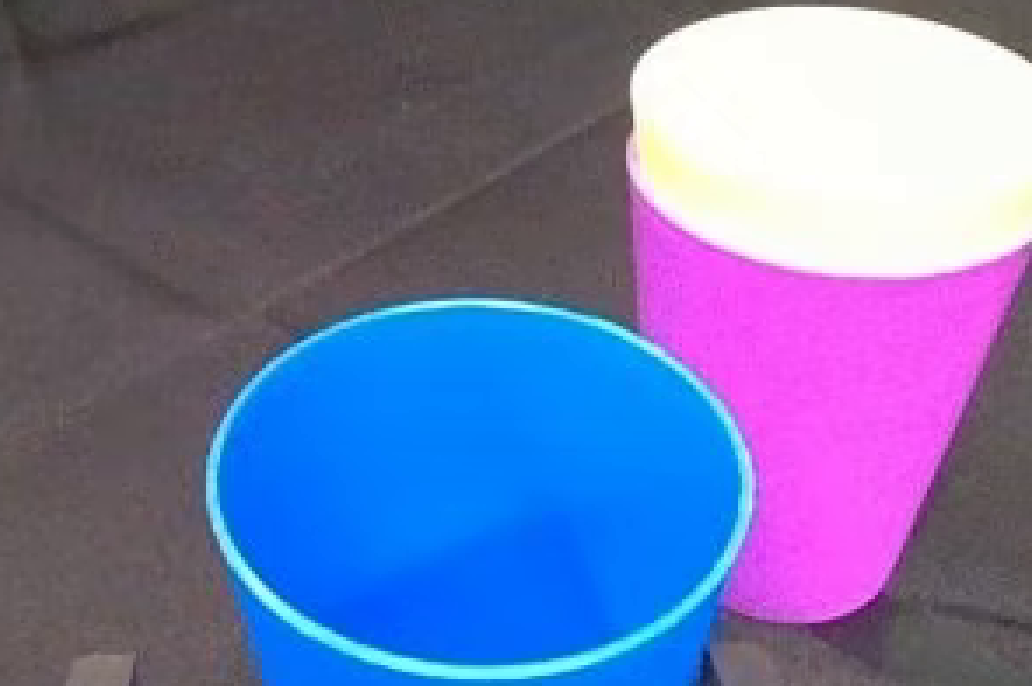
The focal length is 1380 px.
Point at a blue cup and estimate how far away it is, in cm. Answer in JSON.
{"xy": [484, 502], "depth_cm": 20.3}
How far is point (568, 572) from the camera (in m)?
0.203
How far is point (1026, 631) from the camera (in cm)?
23.9
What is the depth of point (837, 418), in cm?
20.6
